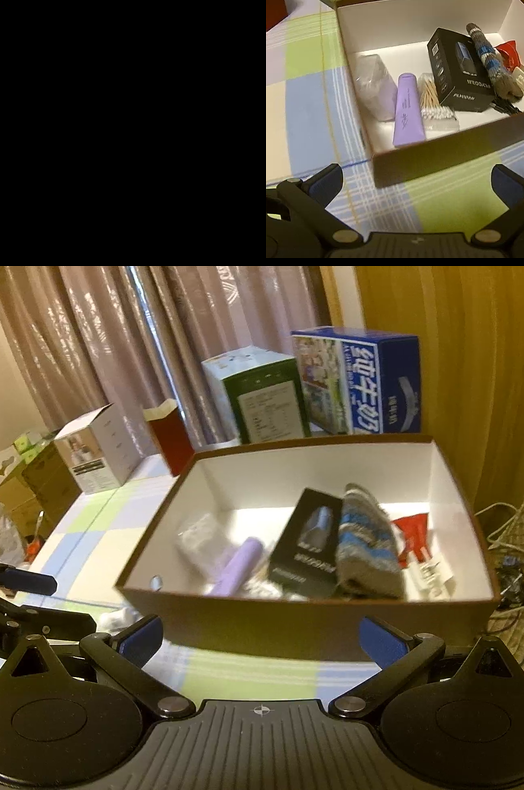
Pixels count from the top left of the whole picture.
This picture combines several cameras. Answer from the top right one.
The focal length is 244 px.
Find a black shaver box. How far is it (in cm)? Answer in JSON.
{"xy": [458, 74], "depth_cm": 34.2}
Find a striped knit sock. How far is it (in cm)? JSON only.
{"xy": [492, 67], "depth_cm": 35.3}
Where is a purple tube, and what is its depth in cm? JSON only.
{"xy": [407, 110], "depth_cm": 33.5}
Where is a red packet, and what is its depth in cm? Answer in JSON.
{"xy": [510, 54], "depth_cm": 42.4}
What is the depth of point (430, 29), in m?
0.43
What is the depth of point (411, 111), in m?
0.33
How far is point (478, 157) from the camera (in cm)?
33.8
